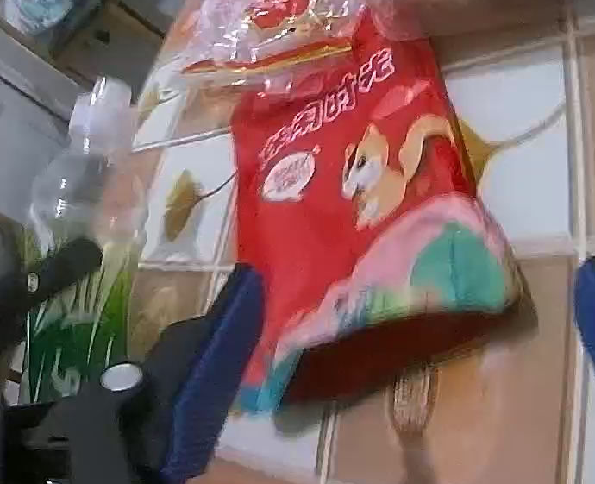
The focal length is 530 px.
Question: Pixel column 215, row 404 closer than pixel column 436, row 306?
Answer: yes

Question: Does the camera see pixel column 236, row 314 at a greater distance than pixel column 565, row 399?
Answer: no

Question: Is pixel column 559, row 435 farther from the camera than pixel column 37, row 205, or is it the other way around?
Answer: pixel column 37, row 205

